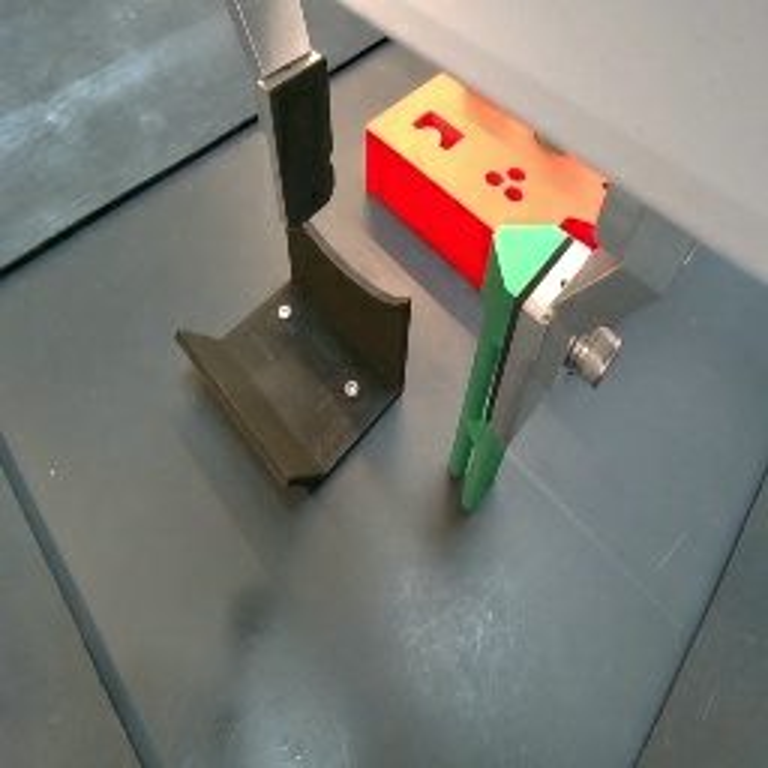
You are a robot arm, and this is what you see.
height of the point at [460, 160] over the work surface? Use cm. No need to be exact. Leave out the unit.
5
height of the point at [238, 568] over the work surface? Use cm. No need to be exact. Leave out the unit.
0
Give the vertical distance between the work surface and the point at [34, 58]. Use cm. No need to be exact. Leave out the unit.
8
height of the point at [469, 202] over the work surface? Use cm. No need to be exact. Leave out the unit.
5
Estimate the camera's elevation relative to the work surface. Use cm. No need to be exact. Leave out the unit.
28
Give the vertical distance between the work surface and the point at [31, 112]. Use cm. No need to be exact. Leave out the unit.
6
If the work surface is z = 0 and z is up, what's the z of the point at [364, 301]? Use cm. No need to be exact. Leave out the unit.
5
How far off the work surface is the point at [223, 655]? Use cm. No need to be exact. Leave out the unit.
0
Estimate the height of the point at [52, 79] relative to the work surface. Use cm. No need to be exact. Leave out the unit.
6
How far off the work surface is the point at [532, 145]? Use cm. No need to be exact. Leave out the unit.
5
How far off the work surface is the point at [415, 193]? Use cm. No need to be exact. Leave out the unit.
3
